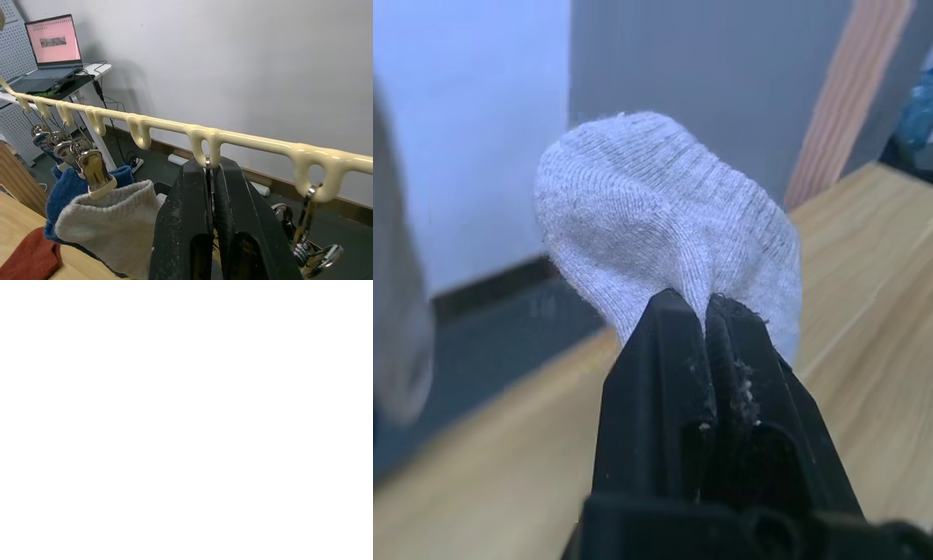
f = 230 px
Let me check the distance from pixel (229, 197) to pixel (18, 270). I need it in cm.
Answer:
42.4
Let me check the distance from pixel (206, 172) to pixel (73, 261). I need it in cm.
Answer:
37.0
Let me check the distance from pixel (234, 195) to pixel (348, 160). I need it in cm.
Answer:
3.6
